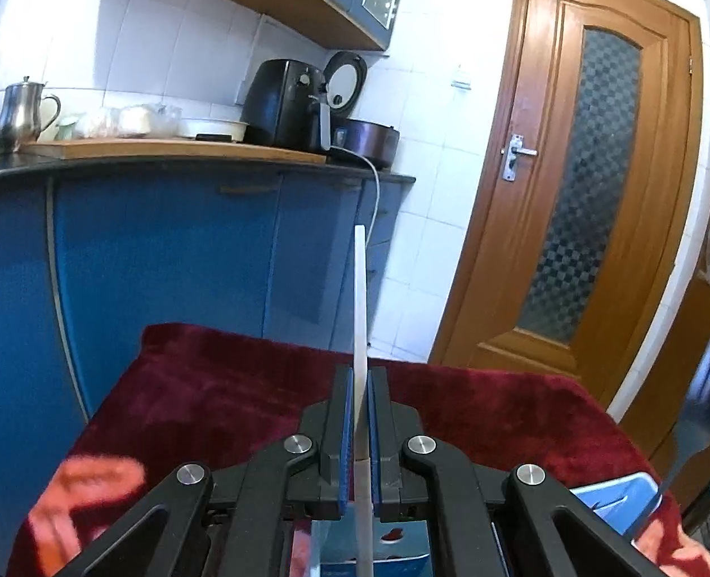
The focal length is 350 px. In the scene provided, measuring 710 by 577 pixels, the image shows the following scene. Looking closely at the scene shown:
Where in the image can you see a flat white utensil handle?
(360,306)

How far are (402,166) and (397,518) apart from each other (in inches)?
55.09

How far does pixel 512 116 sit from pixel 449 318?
2.761 ft

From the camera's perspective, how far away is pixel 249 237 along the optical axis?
0.656 m

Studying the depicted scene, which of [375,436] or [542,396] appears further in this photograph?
[542,396]

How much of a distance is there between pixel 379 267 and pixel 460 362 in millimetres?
529

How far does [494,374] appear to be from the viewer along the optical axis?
42.2 cm

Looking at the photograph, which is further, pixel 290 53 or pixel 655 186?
pixel 290 53

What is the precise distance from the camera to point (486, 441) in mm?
302

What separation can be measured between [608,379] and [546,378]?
3.551 feet

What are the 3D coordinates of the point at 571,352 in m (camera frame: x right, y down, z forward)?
(0.873, 0.263, 1.197)

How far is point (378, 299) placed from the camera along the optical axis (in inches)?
60.04

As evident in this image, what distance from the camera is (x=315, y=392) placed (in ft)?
1.093

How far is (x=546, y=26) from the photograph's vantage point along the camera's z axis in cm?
89.4

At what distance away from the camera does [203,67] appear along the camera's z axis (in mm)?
857

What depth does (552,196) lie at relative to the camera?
1.093 m

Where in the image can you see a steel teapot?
[22,115]

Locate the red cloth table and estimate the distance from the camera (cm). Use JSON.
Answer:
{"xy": [236, 396], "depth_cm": 29.9}

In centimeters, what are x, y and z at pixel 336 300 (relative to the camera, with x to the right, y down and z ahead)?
(-5.9, 3.9, 113.2)

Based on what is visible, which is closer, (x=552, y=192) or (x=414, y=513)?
(x=414, y=513)

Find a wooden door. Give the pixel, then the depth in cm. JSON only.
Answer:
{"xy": [585, 193], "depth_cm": 103.9}
